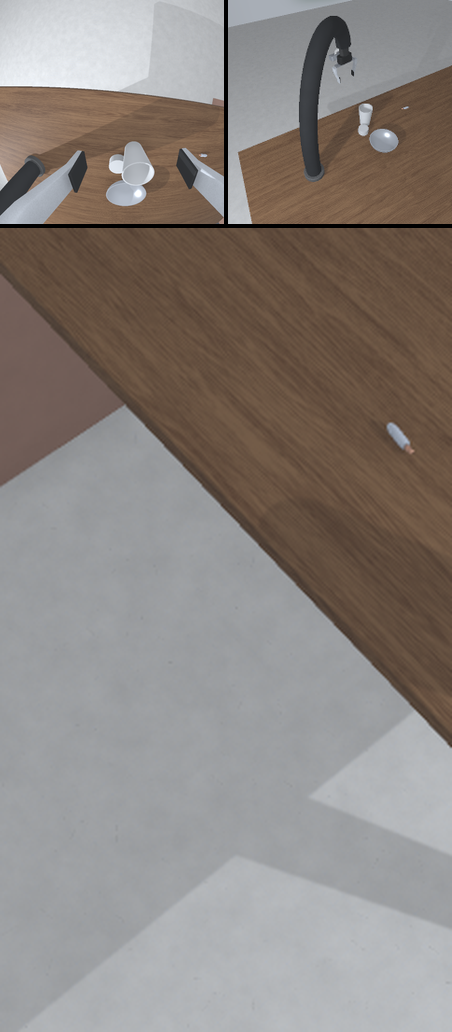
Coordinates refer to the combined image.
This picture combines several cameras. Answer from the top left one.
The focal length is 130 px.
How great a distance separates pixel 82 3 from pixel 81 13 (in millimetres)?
140

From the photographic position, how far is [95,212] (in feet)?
1.470

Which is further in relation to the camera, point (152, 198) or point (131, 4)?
point (131, 4)

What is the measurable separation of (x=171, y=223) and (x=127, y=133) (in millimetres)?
680

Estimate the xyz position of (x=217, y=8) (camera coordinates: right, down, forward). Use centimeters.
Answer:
(129.4, -134.1, 77.0)

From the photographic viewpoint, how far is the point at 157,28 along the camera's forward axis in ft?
3.153

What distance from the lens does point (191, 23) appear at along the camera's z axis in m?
0.900

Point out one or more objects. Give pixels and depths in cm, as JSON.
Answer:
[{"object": "plug", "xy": [203, 155], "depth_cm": 33.3}, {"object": "cap", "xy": [116, 164], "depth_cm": 32.9}, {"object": "bowl", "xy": [125, 193], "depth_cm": 39.3}, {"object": "cup", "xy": [137, 170], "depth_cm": 29.2}]

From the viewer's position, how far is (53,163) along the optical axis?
383 millimetres

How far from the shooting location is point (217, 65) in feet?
3.212

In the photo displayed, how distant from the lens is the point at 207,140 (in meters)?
0.329

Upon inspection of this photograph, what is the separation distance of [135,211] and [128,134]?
1.316ft

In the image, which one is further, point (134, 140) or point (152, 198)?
point (152, 198)

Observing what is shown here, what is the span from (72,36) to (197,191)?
58.67 inches

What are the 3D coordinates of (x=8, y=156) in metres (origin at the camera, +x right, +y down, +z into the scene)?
(-0.476, 0.199, 0.407)

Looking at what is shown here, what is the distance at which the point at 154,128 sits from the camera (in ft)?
1.080

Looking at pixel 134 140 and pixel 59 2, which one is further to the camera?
pixel 59 2

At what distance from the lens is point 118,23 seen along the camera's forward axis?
3.212 ft
